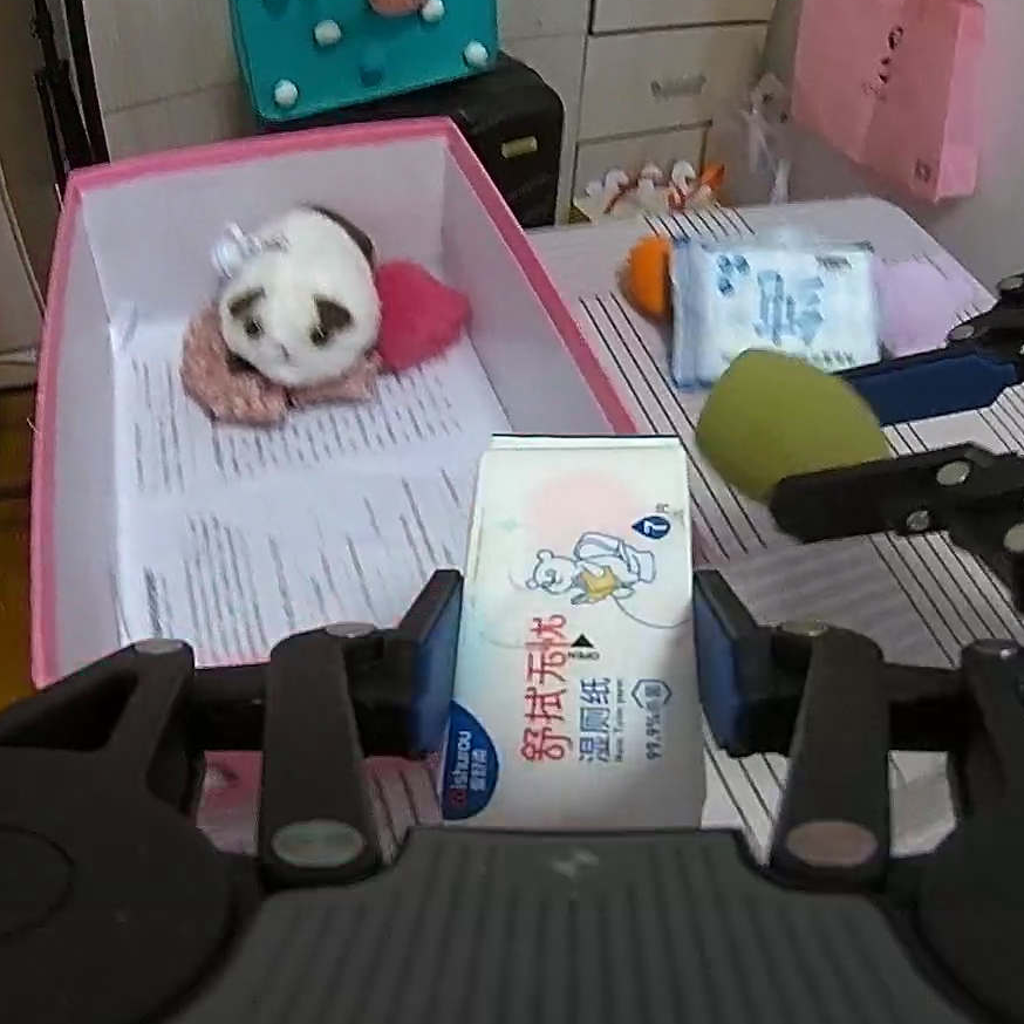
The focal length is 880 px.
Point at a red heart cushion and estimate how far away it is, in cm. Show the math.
Location: (420, 315)
Endpoints: (423, 267), (423, 363)
Size in the image = 363 - 267 = 96 px
True size ≈ 5.2 cm
Depth = focal length · true size / size in the image = 880 · 5.2 / 96 = 47.7 cm
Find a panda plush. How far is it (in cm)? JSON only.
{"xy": [291, 304], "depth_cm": 37.8}
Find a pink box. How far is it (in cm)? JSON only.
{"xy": [50, 368], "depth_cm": 28.8}
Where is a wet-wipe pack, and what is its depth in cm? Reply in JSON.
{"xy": [579, 637], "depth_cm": 14.4}
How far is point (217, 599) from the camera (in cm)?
34.3
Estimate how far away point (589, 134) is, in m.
1.353
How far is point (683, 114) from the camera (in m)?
1.407
